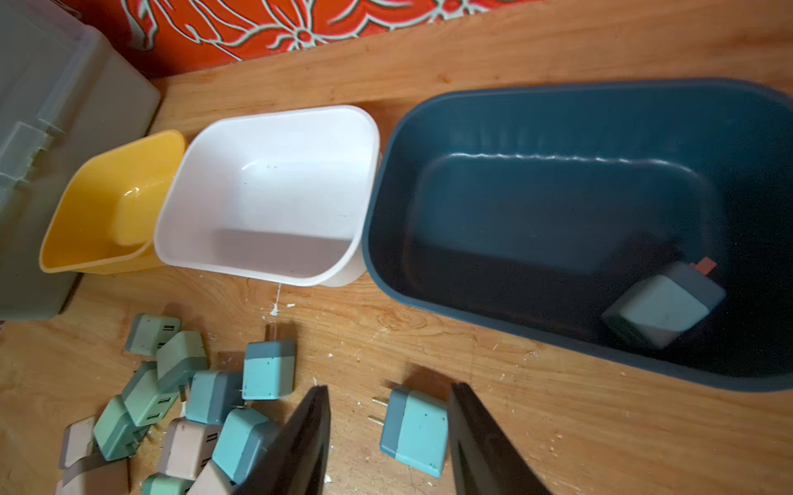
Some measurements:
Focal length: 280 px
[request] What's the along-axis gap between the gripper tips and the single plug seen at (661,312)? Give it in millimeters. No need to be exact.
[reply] Estimated 62 mm.
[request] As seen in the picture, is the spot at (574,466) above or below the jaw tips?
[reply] In the picture, the spot at (574,466) is below the jaw tips.
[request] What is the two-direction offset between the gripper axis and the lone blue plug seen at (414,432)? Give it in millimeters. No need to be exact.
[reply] Go 18 mm right and 113 mm down.
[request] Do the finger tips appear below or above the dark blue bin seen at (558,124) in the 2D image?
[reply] The finger tips appear below the dark blue bin seen at (558,124) in the 2D image.
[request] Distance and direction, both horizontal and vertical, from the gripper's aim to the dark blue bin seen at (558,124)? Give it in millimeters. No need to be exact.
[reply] Shift 131 mm right and 67 mm up.
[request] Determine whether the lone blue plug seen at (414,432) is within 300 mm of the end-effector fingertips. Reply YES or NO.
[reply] YES
